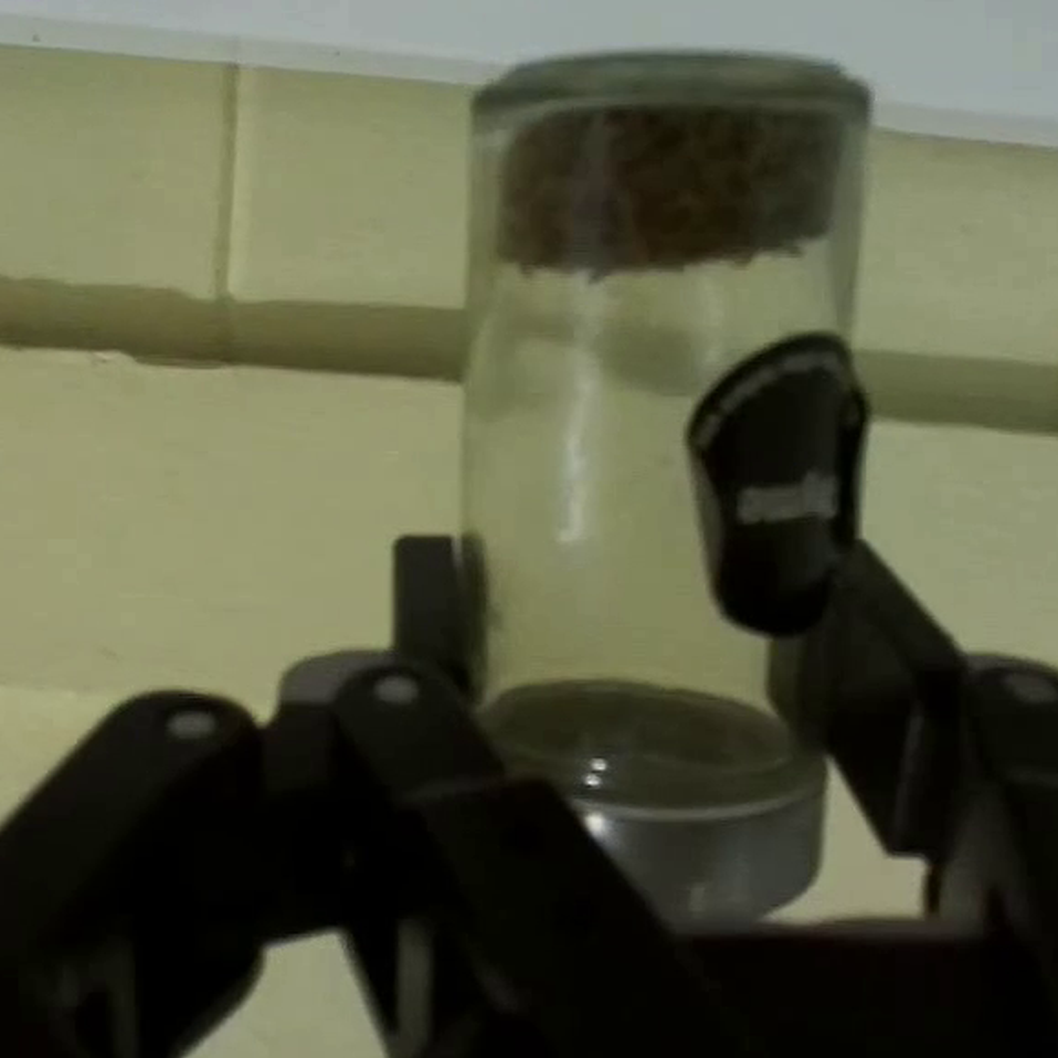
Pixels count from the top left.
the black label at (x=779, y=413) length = 3.2 centimetres
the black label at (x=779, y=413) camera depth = 14.5 centimetres
